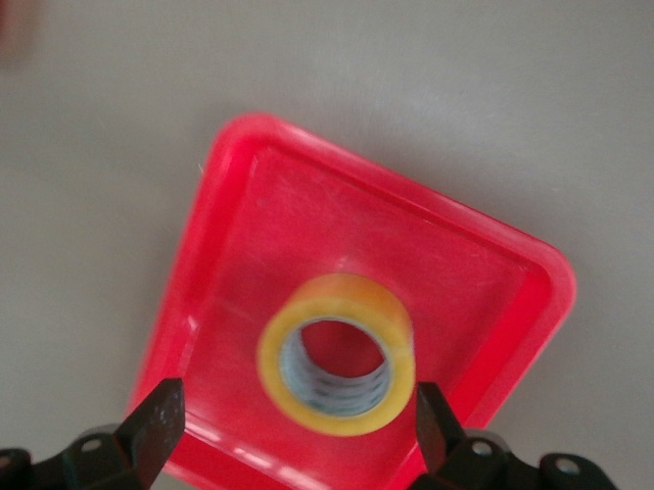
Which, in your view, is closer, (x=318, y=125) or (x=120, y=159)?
(x=318, y=125)

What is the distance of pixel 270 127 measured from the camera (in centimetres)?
26.2

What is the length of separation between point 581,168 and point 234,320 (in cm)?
28.6

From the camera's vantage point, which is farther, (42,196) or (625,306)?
(42,196)

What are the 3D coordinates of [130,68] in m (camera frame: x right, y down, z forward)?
(-0.152, -0.136, 0.299)

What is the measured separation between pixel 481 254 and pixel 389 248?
0.217 feet

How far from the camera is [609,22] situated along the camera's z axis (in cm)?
23.7

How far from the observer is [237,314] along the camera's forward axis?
1.110 ft

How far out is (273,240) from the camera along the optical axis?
1.030ft

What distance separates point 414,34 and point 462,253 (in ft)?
0.504

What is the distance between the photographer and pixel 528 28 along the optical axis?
0.245 meters

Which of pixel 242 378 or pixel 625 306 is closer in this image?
pixel 625 306

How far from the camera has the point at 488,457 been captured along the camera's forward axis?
0.101 metres

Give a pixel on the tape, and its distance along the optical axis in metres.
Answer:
(337,352), 0.331 metres

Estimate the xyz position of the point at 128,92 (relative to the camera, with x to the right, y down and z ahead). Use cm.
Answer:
(-15.6, -12.0, 30.4)

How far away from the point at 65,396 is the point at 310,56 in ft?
1.330

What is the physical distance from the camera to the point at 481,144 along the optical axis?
26.8 centimetres

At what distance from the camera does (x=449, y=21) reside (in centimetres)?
25.2

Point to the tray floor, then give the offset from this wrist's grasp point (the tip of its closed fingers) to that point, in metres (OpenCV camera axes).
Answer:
[460, 265], offset (0.107, -0.045, 0.127)
